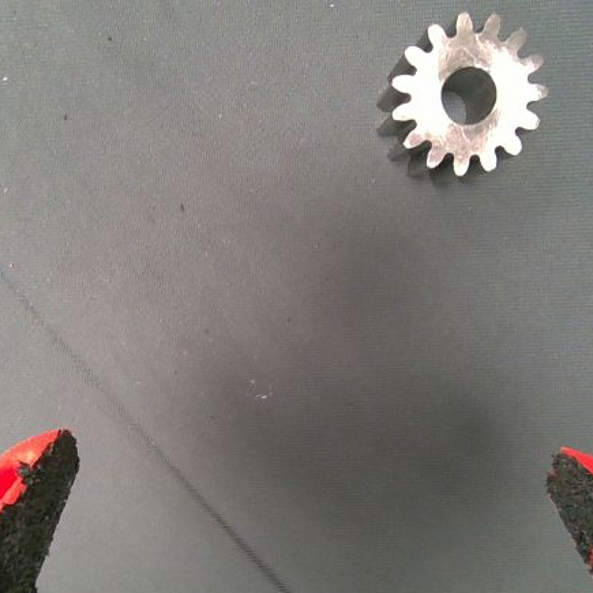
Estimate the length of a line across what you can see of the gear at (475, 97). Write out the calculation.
True size: about 3.8 cm
Opposite edges: (406, 49), (519, 128)
Apparent size = sqrt((519 - 406)^2 + (128 - 49)^2) = 138 px
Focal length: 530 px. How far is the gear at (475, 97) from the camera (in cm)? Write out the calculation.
Depth = focal length * true size / apparent size = 530 * 3.8 / 138 = 14.6 cm
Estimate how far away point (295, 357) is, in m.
0.184
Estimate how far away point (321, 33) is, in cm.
16.4
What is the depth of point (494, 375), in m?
0.182
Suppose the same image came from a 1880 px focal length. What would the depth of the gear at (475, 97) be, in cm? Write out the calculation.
Depth = focal length * true size / apparent size = 1880 * 3.8 / 138 = 51.8 cm
